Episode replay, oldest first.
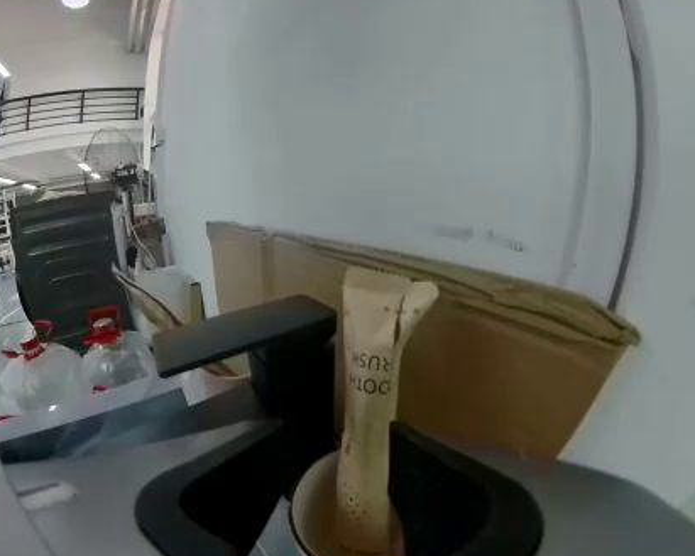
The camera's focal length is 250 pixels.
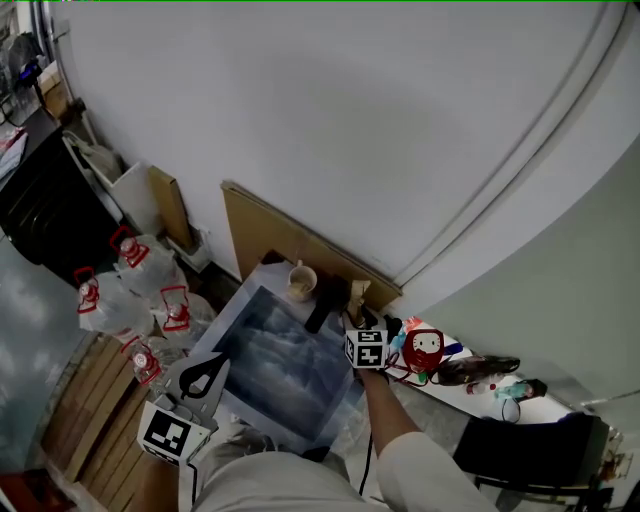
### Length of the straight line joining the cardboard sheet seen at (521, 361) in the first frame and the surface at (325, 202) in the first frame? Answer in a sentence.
Taking depth into account, the cardboard sheet seen at (521, 361) in the first frame and the surface at (325, 202) in the first frame are 22.0 cm apart.

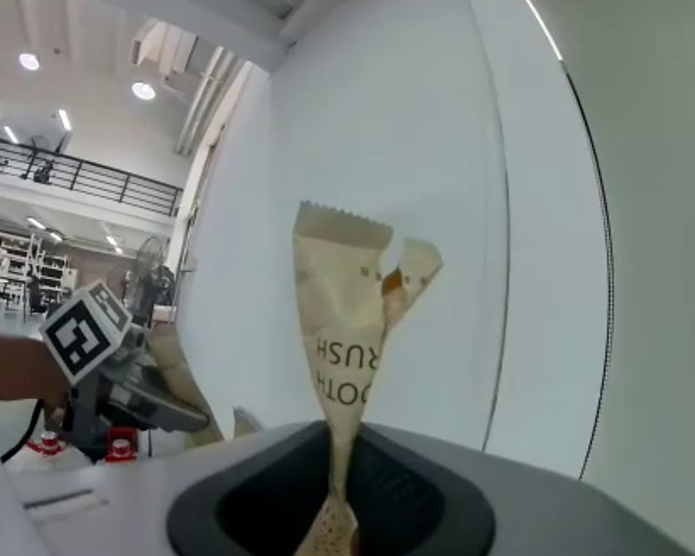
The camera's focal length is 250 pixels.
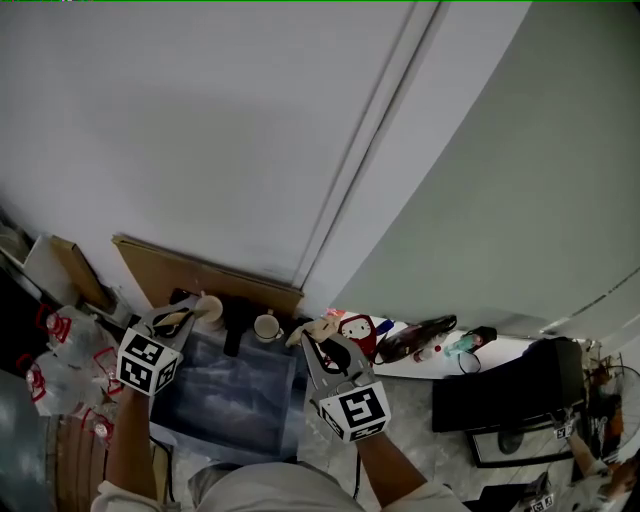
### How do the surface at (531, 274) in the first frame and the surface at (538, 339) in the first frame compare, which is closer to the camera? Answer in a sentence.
Of the surface at (531, 274) in the first frame and the surface at (538, 339) in the first frame, the lower depth value goes to the surface at (538, 339) in the first frame.

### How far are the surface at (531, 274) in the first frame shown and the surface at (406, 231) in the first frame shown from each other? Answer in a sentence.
The surface at (531, 274) in the first frame shown and the surface at (406, 231) in the first frame shown are 9.5 cm apart.

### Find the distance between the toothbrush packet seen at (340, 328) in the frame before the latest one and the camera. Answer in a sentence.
The depth of the toothbrush packet seen at (340, 328) in the frame before the latest one is 9.2 cm.

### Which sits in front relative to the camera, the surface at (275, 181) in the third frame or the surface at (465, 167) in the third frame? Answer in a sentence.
Between the surface at (275, 181) in the third frame and the surface at (465, 167) in the third frame, the one that comes first in depth is the surface at (465, 167) in the third frame.

